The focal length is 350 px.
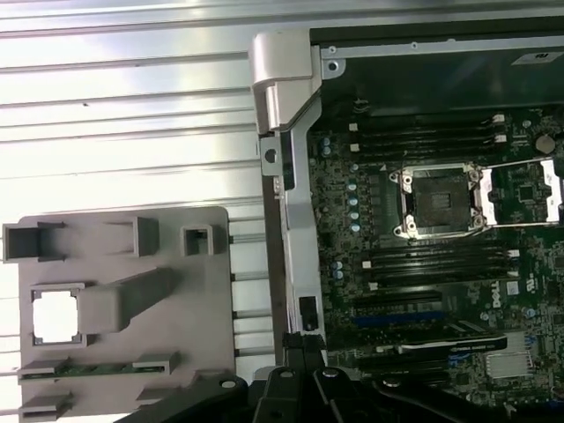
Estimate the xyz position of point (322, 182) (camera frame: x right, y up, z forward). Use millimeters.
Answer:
(41, 34, 358)

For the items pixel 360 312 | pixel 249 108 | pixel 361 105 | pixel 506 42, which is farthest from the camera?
pixel 249 108

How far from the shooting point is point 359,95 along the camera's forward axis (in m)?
0.30

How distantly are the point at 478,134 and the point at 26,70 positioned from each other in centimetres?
48.5

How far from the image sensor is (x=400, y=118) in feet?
1.19

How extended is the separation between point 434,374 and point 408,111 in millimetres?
269

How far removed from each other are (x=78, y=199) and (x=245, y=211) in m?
0.18

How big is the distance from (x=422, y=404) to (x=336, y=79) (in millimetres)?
180

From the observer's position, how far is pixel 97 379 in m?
0.35

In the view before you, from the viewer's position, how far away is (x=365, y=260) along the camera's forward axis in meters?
0.34

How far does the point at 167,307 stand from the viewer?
361 millimetres

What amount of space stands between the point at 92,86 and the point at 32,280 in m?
0.21

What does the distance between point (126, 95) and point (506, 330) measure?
46.8cm

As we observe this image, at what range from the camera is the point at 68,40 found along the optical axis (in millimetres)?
373

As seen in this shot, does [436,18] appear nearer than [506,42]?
No

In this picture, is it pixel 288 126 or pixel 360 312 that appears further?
pixel 360 312

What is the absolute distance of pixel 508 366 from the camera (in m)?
0.35

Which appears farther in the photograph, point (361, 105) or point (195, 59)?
point (195, 59)

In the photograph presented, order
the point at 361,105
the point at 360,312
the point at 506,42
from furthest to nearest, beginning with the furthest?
the point at 360,312, the point at 361,105, the point at 506,42

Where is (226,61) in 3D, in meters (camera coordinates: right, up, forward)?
(-0.061, 0.168, 0.377)

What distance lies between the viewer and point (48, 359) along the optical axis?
13.90 inches

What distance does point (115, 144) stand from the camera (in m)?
0.37

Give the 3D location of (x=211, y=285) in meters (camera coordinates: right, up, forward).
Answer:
(-0.074, -0.073, 0.363)
